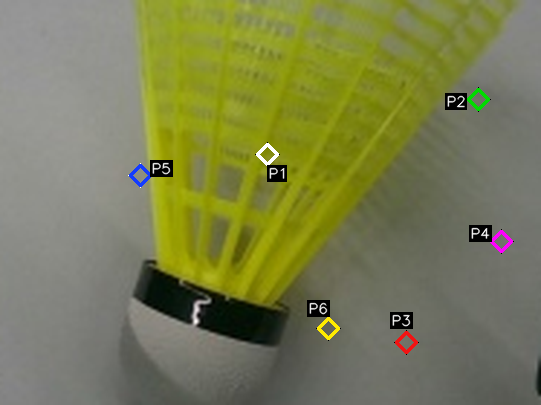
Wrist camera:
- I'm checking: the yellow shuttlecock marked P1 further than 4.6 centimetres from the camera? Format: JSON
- {"value": true}
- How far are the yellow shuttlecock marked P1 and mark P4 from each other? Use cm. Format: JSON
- {"value_cm": 5.5}
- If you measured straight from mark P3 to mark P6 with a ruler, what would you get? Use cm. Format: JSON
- {"value_cm": 1.4}
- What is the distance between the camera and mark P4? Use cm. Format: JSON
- {"value_cm": 12.3}
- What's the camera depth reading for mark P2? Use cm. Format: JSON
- {"value_cm": 13.5}
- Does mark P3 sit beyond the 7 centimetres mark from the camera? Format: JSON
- {"value": true}
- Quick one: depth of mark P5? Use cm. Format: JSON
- {"value_cm": 13.3}
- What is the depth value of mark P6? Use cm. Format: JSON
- {"value_cm": 11.9}
